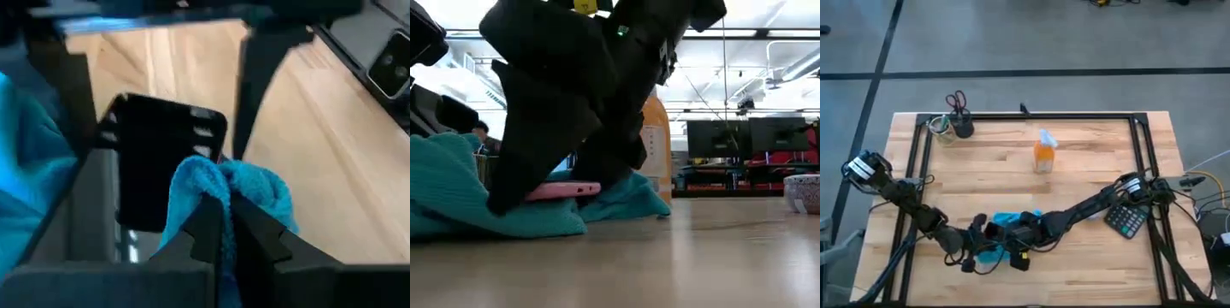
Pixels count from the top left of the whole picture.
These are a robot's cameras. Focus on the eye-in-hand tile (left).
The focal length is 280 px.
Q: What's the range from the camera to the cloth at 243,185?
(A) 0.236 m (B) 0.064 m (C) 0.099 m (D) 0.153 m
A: C
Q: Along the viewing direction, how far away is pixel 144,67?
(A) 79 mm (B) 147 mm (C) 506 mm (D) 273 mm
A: D
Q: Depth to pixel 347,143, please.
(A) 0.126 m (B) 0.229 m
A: B
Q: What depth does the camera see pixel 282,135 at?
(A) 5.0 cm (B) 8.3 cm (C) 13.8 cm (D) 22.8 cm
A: D
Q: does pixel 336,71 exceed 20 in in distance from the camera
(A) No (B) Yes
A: A
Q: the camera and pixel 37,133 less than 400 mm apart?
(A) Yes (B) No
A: A
